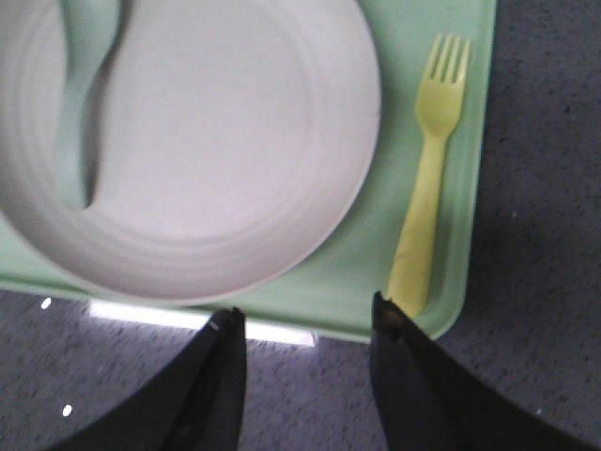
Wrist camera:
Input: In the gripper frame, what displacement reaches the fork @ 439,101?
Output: Right by 7.6 centimetres, up by 3.9 centimetres, forward by 17.1 centimetres.
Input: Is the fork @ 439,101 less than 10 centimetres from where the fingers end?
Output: No.
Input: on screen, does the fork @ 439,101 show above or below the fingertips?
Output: Above.
